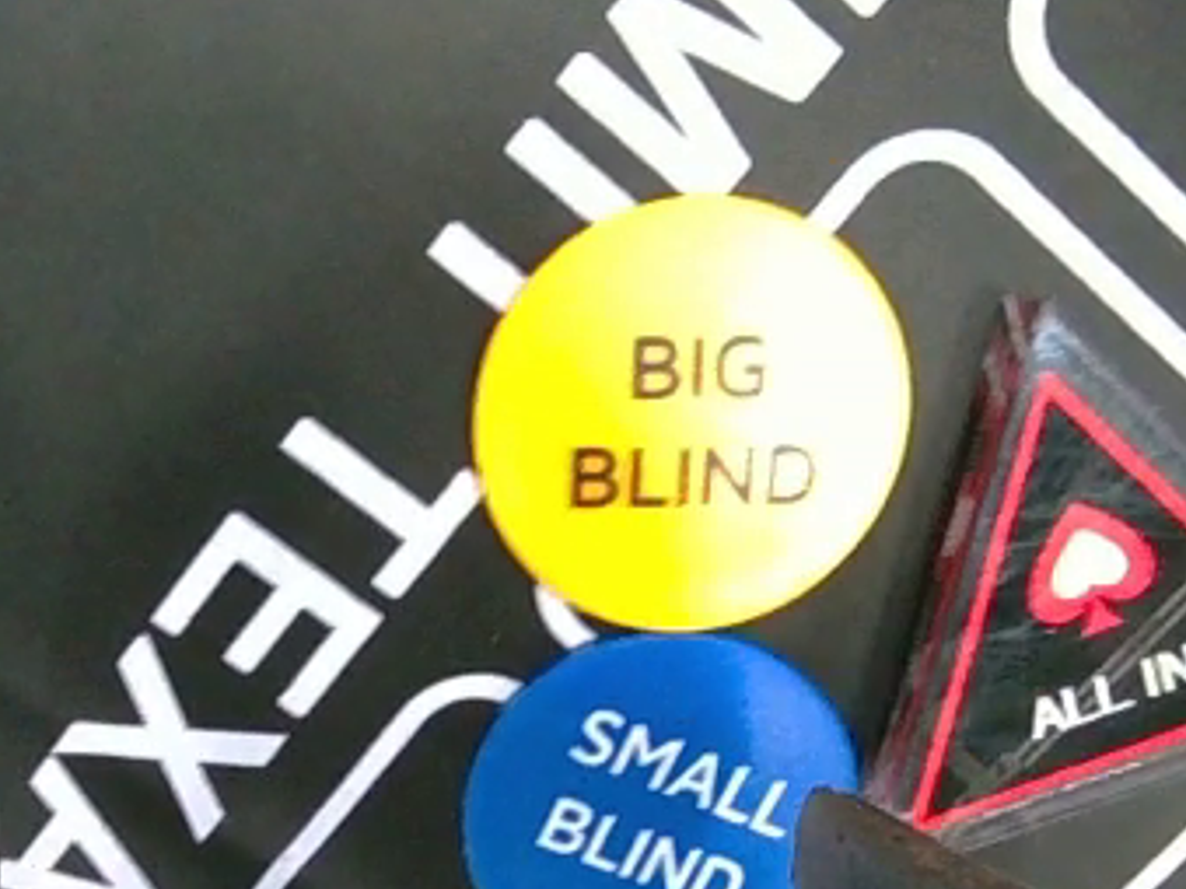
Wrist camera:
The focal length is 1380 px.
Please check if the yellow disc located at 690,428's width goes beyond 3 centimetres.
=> Yes
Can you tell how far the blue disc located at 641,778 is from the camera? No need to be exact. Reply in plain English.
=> 17 centimetres.
